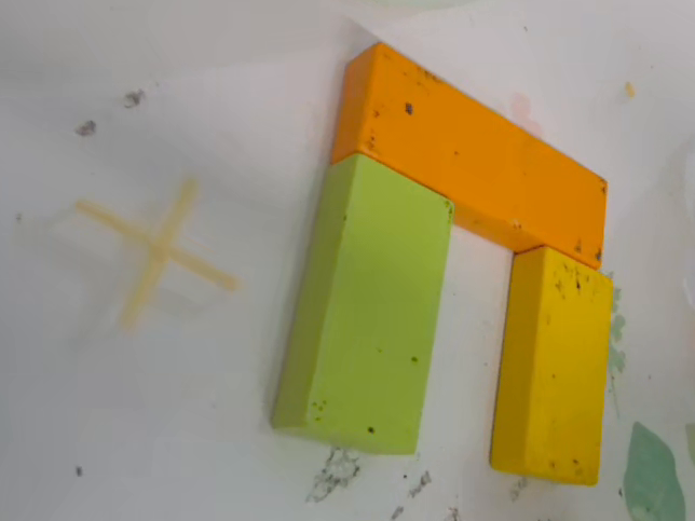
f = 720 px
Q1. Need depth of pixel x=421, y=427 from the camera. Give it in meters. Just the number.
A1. 0.185

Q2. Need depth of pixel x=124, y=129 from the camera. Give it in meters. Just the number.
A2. 0.162

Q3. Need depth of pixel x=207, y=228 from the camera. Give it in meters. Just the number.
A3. 0.167

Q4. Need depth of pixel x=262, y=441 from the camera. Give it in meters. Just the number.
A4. 0.164

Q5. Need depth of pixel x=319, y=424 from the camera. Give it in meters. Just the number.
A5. 0.155

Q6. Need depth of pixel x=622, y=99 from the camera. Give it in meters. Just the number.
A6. 0.251

